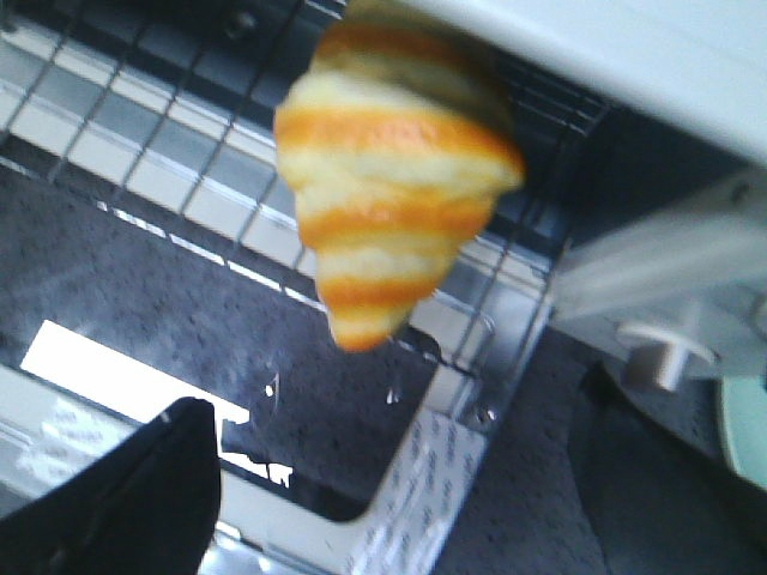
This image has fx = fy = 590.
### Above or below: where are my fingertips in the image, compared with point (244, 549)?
In the image, the fingertips are above point (244, 549).

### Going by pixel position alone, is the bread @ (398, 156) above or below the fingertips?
The bread @ (398, 156) appears above the fingertips in the camera image.

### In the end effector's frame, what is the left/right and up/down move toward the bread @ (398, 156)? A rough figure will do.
The horizontal and vertical correction to target the bread @ (398, 156) is 0.00 m to the right and 0.04 m up.

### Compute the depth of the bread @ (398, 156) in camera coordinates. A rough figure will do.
By my estimate, the bread @ (398, 156) is 0.17 m from the camera.

